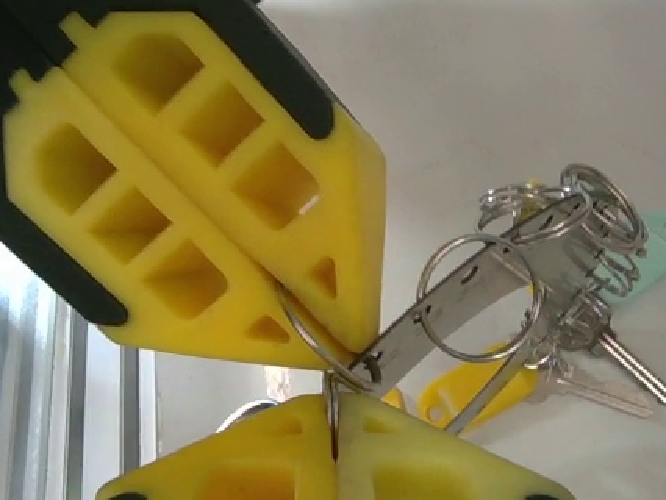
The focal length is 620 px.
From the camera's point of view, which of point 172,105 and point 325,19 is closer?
point 172,105

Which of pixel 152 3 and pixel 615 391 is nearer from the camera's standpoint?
pixel 152 3

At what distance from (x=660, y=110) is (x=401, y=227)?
11.9 centimetres

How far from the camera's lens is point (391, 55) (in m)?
0.307

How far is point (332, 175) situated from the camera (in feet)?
0.294

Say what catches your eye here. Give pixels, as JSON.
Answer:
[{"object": "flat silvery band", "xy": [494, 278]}]

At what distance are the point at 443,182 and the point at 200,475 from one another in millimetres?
220

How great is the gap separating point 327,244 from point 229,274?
0.051 ft

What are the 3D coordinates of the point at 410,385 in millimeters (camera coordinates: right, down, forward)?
(31, 53, 247)

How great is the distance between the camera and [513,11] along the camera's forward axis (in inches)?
11.53

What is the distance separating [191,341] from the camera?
9.5 centimetres

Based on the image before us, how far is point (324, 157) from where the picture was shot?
89 millimetres

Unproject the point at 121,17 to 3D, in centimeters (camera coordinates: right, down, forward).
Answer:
(-3.0, -3.2, 8.3)

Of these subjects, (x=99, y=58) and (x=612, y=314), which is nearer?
(x=99, y=58)

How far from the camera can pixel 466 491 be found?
0.070 m

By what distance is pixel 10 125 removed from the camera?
88mm

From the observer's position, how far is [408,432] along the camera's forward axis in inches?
3.14

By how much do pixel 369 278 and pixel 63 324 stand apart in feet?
0.849
